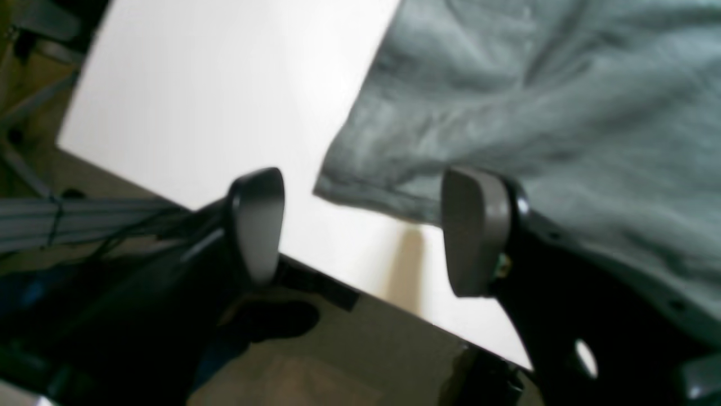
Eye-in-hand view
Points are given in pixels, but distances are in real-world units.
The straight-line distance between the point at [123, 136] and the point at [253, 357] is 0.922 metres.
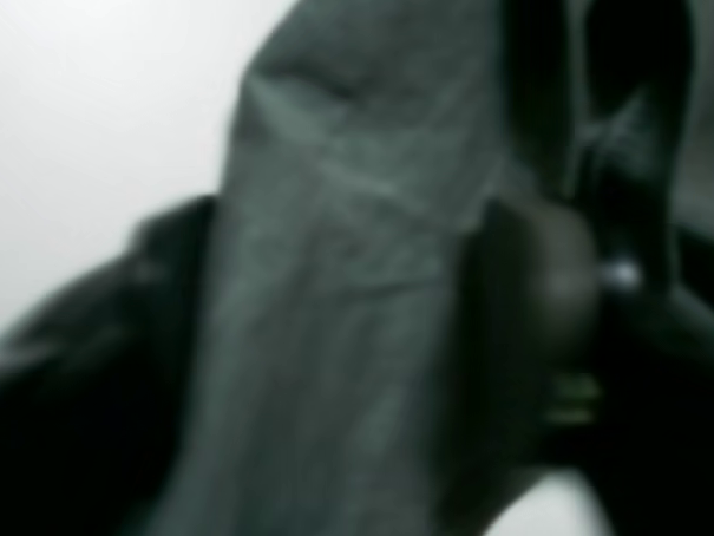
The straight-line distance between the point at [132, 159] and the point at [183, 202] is 0.012 metres.
